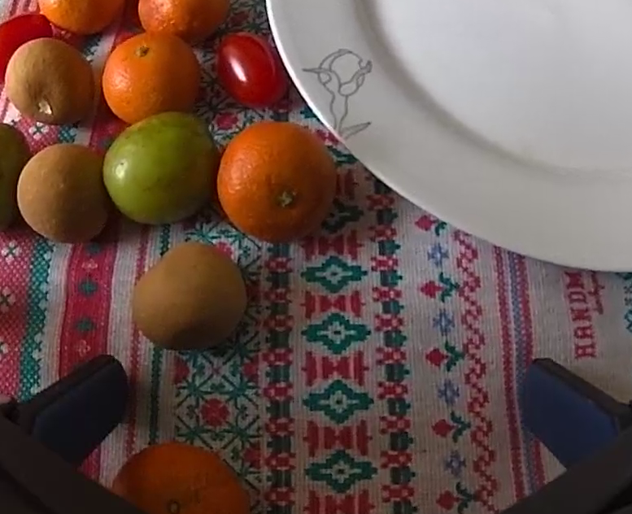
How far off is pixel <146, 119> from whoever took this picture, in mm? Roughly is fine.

155 millimetres

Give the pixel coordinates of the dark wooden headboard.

I can't answer that: there isn't a dark wooden headboard in the photo.

